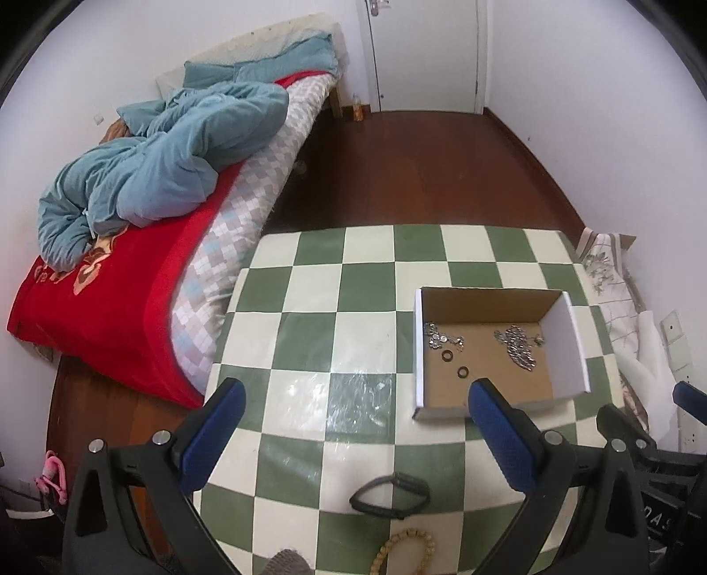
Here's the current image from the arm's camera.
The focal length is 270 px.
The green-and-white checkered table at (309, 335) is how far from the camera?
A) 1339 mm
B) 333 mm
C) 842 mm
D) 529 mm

B

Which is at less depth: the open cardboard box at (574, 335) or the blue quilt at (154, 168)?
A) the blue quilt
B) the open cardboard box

B

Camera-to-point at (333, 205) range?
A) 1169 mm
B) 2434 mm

A

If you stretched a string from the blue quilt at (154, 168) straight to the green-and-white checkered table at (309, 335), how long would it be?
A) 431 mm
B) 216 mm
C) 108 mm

A

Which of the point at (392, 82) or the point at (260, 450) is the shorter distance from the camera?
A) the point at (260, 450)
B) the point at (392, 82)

A

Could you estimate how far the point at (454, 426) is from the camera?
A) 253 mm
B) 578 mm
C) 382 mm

A

